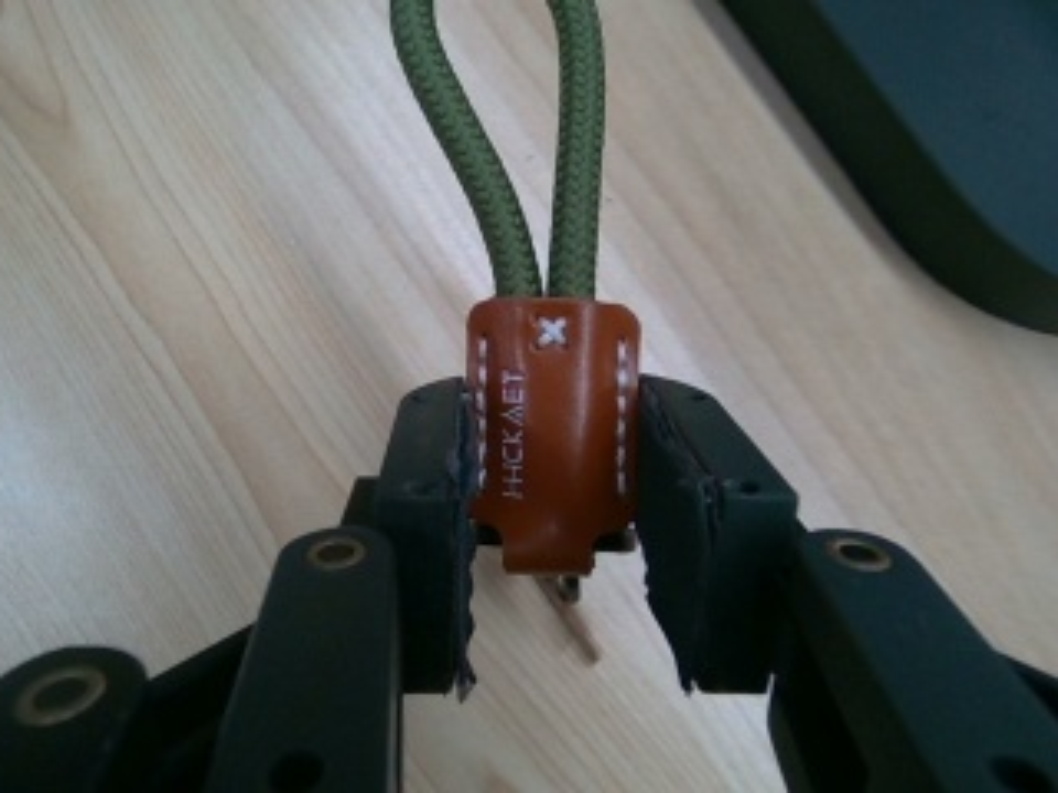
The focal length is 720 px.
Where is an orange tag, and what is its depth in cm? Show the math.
Pixel: (553, 345)
Endpoints: (553, 299), (553, 573)
Size in pixels = 573 - 299 = 274 px
Physical size ~ 3.5 cm
Distance from the camera = focal length * physical size / size in pixels = 720 * 3.5 / 274 = 9.2 cm
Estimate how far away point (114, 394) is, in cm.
19.2
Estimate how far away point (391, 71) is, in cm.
20.9
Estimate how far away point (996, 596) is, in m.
0.200
